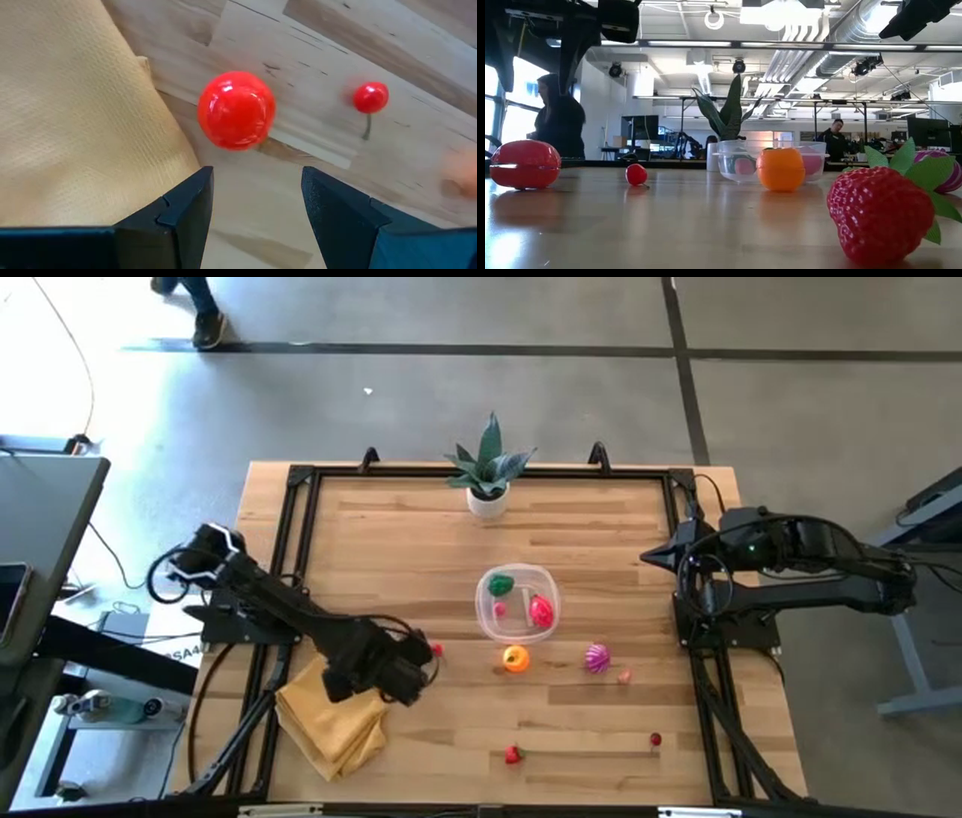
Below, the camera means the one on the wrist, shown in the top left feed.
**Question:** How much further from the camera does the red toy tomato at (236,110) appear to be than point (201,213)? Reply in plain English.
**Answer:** Taking point (201,213) as the reference, the red toy tomato at (236,110) is farther away by 0.070 meters.

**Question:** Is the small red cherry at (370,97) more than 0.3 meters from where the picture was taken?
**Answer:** no

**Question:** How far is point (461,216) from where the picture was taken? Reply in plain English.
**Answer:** From where the picture was taken, point (461,216) is about 0.226 meters away.

